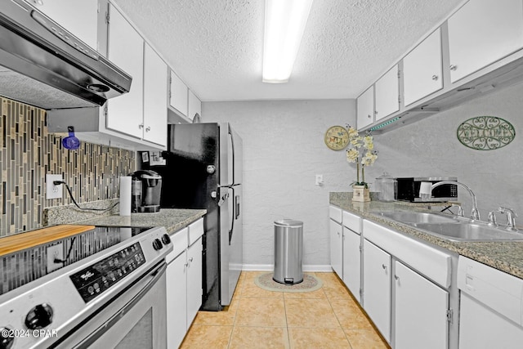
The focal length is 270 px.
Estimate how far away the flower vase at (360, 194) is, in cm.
296.7
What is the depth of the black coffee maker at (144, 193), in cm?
204.7
